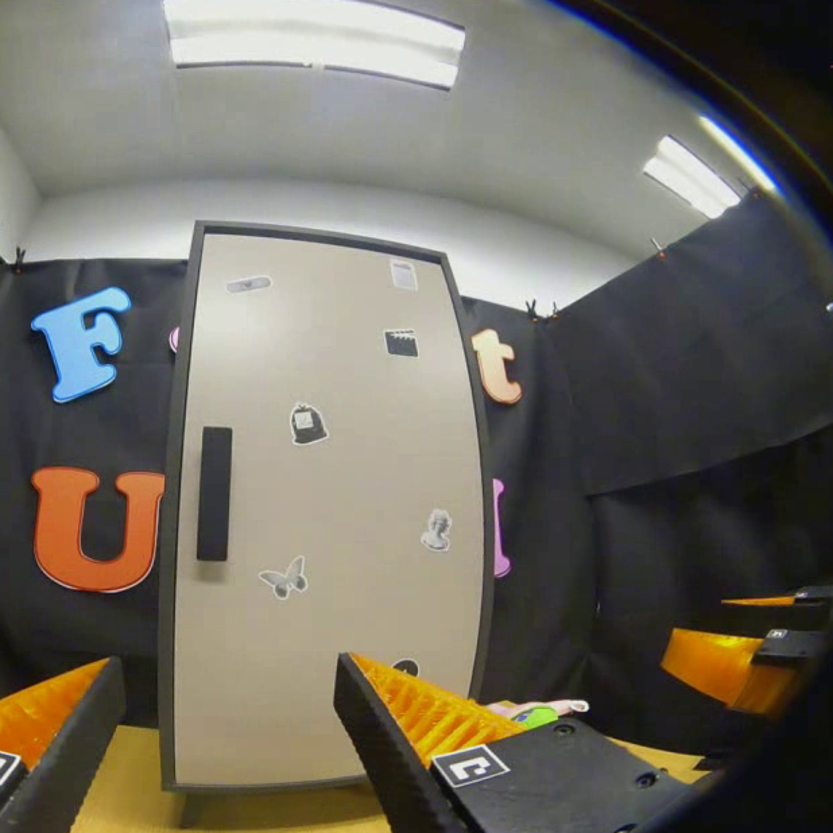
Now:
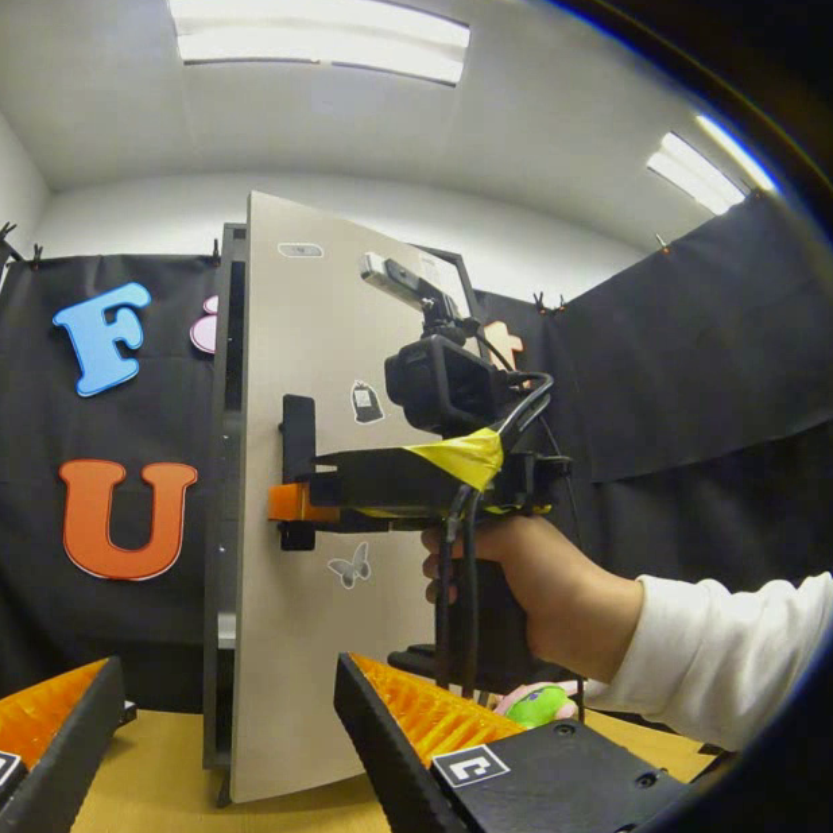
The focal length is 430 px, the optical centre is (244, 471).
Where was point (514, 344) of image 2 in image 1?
[504, 352]
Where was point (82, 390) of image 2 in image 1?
[58, 396]
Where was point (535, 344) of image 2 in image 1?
[527, 352]
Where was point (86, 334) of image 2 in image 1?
[64, 339]
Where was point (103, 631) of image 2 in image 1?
[72, 643]
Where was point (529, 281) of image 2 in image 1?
[522, 288]
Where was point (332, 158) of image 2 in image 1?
[324, 164]
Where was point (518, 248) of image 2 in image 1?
[512, 255]
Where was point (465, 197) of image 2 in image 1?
[459, 204]
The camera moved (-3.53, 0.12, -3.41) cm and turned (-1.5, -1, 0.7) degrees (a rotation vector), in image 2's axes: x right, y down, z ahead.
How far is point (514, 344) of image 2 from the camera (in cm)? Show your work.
Same point in image 1: (504, 352)
Lens distortion: too large to triangulate
Estimated depth ≈ 109.0 cm
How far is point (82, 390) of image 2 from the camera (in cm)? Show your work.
Same point in image 1: (58, 396)
Lens distortion: too large to triangulate
Estimated depth ≈ 96.5 cm
